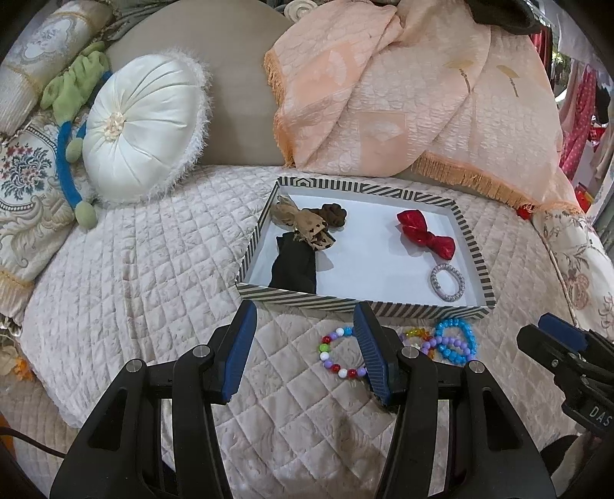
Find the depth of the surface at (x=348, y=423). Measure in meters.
Roughly 0.179 meters
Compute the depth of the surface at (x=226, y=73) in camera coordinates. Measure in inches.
Roughly 15.8 inches
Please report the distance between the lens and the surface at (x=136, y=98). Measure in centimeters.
Roughly 32.2 centimeters
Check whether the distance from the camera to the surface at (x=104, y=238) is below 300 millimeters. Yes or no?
No
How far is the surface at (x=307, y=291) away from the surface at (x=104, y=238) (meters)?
Roughly 0.431 meters
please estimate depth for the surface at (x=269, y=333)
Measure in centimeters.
Roughly 25.0 centimeters
